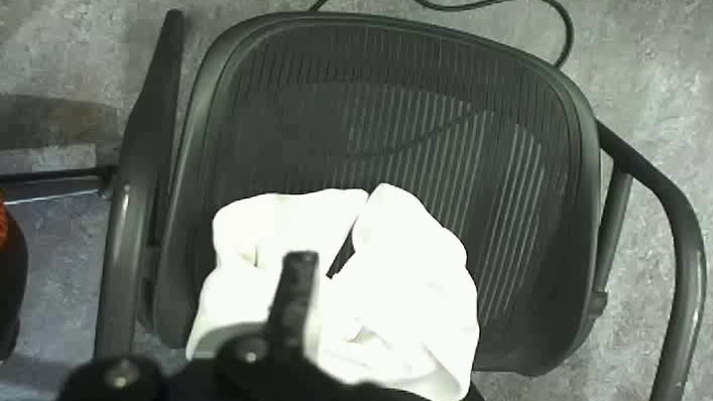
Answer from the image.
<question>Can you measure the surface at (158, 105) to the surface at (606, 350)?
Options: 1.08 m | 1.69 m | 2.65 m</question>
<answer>1.08 m</answer>
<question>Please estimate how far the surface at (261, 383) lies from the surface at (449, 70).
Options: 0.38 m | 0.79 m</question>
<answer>0.79 m</answer>
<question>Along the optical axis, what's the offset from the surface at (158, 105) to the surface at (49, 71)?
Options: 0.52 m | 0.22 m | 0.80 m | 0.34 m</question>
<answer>0.52 m</answer>
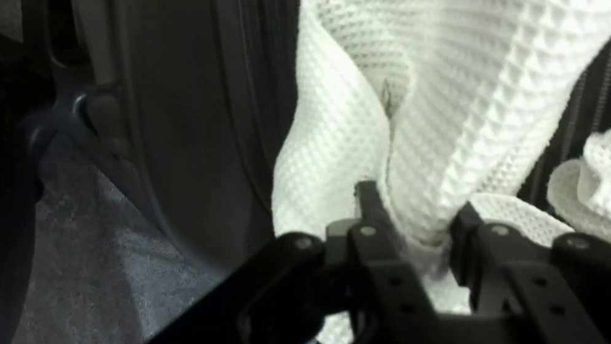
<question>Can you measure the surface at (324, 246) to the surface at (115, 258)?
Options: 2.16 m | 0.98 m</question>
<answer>0.98 m</answer>
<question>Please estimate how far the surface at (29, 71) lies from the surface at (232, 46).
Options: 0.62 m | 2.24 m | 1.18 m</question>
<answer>0.62 m</answer>
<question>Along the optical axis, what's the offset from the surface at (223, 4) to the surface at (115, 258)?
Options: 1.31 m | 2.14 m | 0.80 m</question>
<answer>0.80 m</answer>
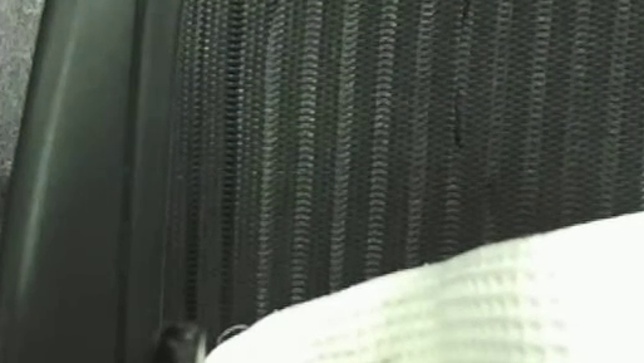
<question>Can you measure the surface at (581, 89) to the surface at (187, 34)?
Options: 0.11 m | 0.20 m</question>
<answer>0.11 m</answer>
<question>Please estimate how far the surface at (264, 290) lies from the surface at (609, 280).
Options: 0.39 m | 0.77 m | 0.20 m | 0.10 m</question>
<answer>0.10 m</answer>
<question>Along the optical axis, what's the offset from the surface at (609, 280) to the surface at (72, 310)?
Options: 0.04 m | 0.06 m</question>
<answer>0.04 m</answer>
